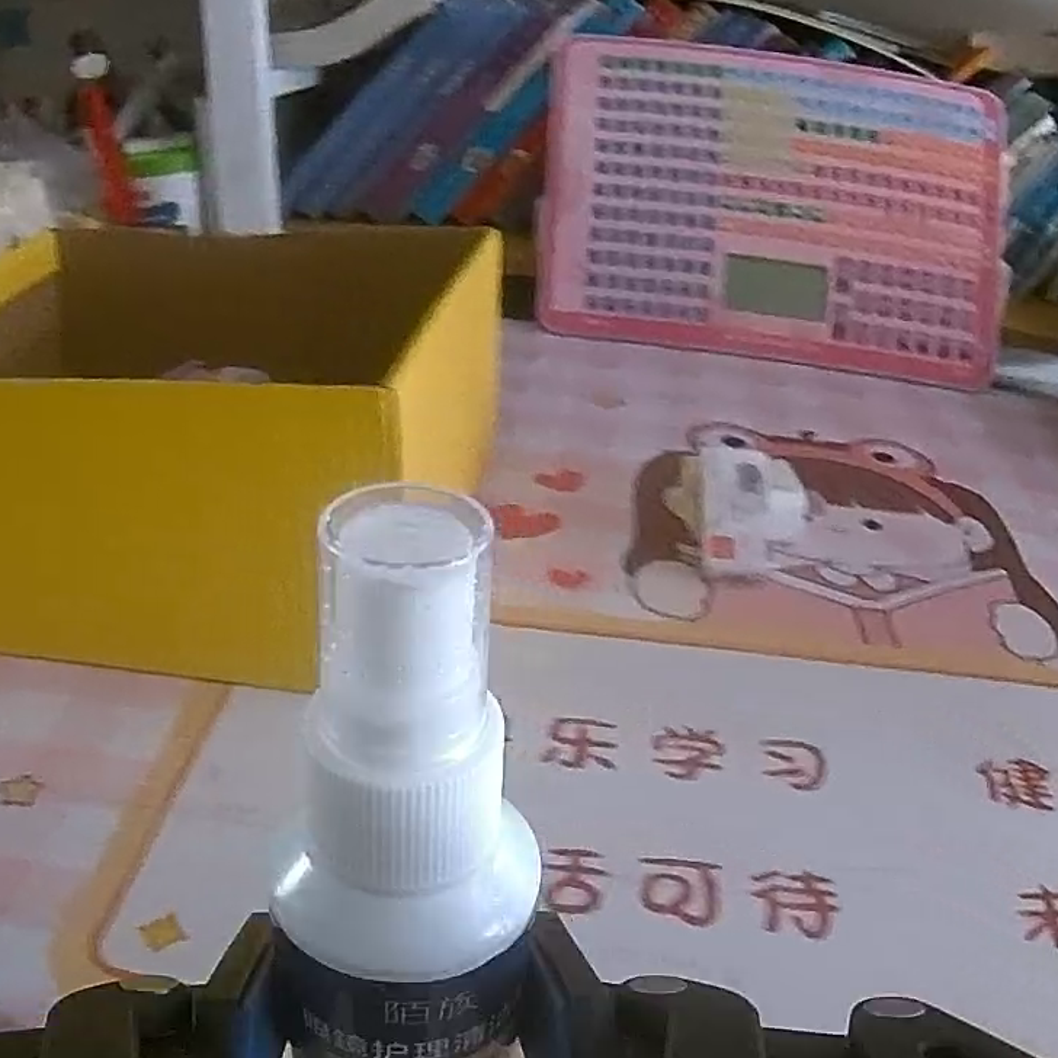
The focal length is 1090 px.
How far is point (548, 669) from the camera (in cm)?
39.9
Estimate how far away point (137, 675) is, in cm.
40.2
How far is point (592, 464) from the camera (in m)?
0.538
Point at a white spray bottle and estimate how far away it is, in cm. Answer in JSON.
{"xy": [403, 903], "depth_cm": 10.5}
